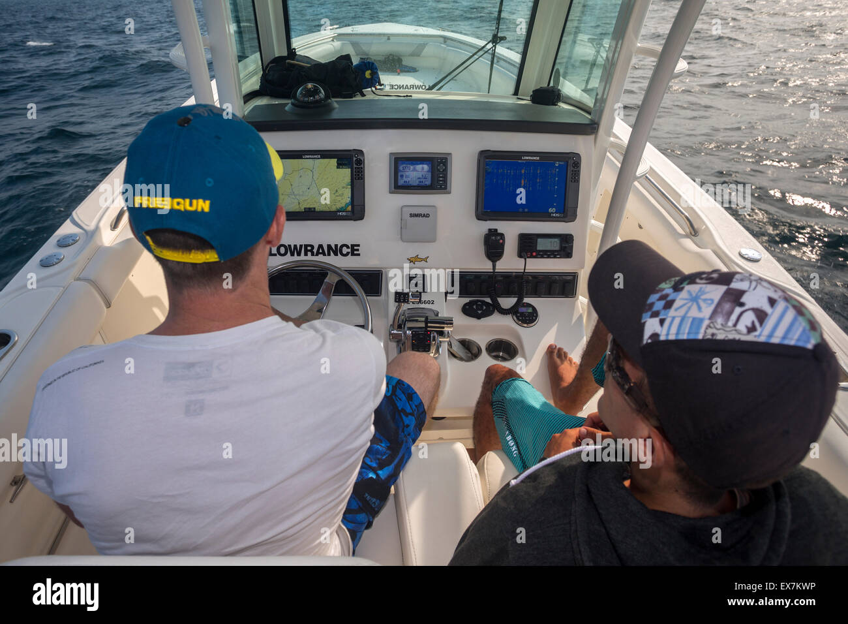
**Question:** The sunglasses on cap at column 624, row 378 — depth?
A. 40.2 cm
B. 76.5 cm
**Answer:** B.

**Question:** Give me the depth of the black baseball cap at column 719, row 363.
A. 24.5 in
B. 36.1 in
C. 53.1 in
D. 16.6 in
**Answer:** A.

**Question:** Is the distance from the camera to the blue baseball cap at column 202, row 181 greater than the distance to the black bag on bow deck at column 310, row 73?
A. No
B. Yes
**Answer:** A.

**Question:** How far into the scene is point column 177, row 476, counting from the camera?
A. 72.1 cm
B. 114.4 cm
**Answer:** A.

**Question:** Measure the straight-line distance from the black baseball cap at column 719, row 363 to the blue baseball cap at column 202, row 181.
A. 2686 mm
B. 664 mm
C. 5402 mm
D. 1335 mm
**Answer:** B.

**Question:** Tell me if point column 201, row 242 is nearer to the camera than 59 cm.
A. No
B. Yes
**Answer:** A.

